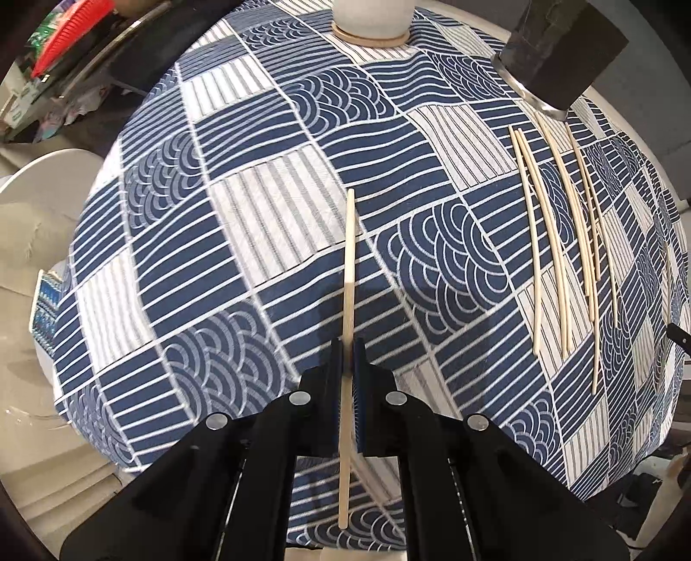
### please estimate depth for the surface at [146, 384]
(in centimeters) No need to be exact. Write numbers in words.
Eleven centimetres

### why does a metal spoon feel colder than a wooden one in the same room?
metal conducts heat away from your hand faster than wood does, so it feels colder even at the same temperature.

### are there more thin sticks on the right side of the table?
yes, there's a group of thin wooden sticks lying over on the right.

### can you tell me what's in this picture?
a black gripper is over a thin pale wooden stick on a round table with a patterned cloth, with more sticks, a dark cup-like container and a white container nearby.

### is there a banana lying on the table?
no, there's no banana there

